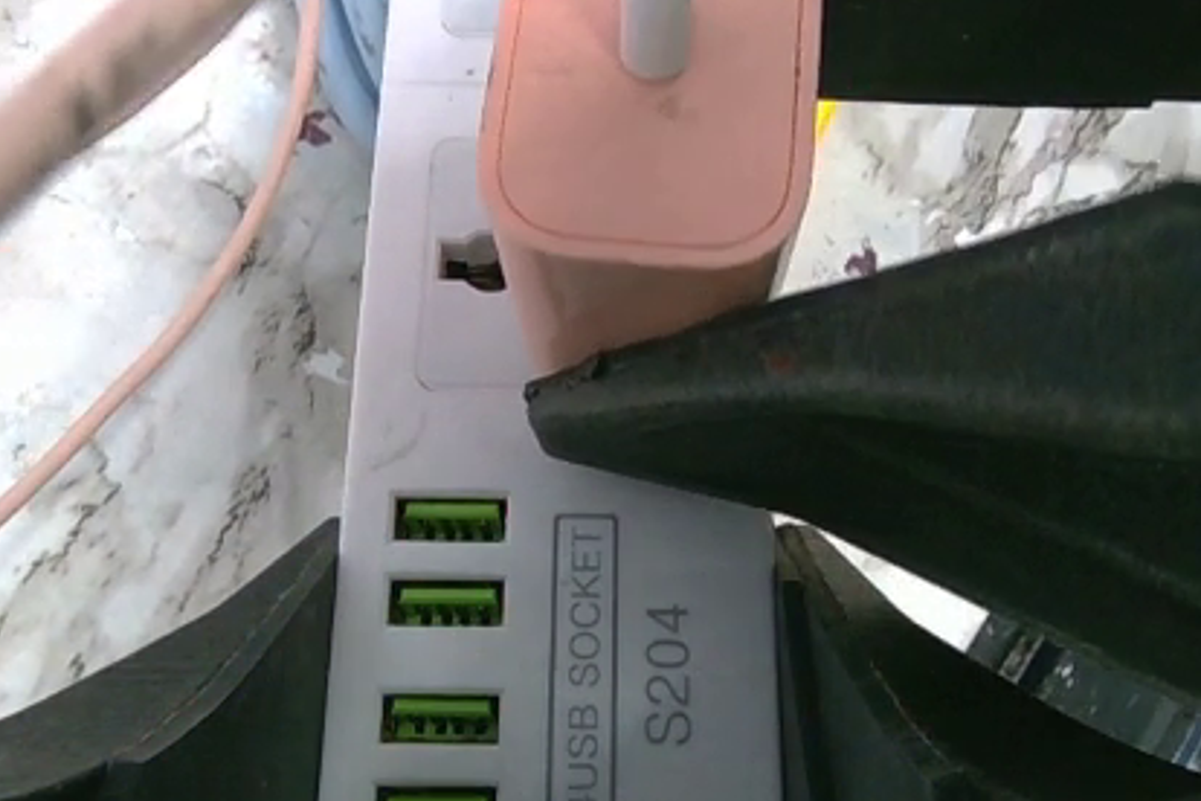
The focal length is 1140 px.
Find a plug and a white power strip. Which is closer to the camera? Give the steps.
Plug: pixel (657, 50), depth: about 9.1 cm
White power strip: pixel (552, 785), depth: about 11.9 cm
Depths: 9.1 < 11.9
Closer: plug
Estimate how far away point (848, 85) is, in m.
0.135
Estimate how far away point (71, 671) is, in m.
0.208
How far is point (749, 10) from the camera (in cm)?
9.6
